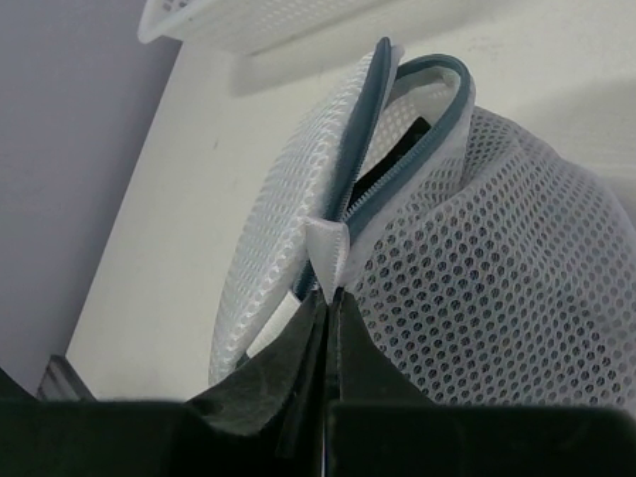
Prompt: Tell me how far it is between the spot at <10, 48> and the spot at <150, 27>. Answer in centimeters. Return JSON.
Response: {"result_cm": 26.4}

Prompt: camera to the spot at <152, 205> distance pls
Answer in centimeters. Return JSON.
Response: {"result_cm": 68.2}

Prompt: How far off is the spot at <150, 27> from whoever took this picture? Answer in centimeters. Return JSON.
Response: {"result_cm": 54.8}

